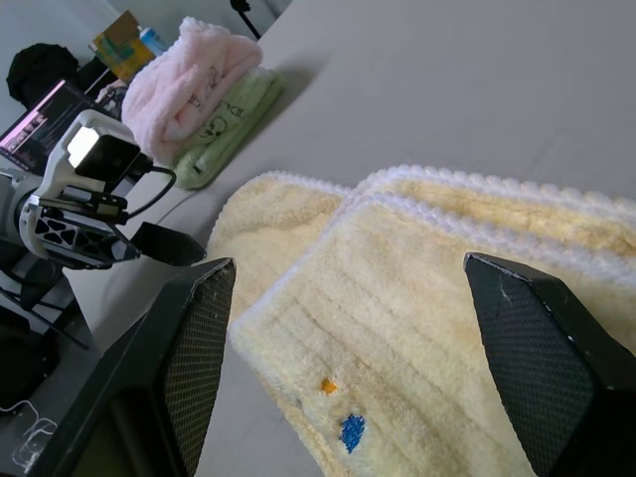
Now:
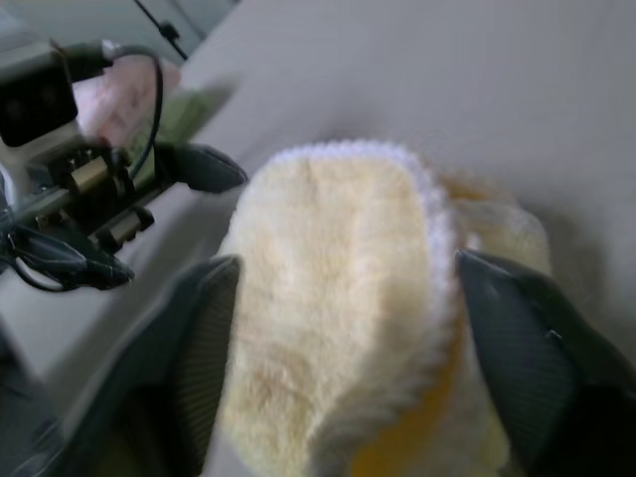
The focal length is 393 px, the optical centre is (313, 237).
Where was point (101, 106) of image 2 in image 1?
[181, 88]
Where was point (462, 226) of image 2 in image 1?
moved
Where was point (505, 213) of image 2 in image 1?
moved
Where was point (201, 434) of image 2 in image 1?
on the gripper
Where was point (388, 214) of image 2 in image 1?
moved
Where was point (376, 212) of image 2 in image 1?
moved
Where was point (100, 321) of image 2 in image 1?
hidden
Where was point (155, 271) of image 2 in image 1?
hidden
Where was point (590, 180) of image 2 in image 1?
out of view
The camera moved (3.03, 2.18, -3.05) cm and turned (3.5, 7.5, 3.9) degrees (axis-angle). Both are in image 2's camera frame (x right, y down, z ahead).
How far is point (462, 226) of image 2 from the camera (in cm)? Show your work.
Match in image 1: it moved, so can't triangulate
Depth ≈ 11.2 cm
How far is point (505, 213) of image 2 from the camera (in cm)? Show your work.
Match in image 1: it moved, so can't triangulate
Depth ≈ 11.6 cm
